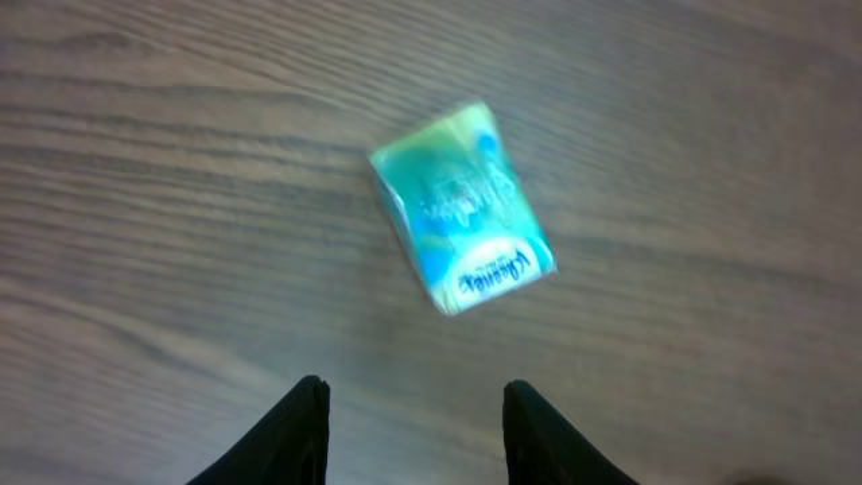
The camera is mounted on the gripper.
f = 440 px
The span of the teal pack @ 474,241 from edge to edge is 5.0 centimetres.
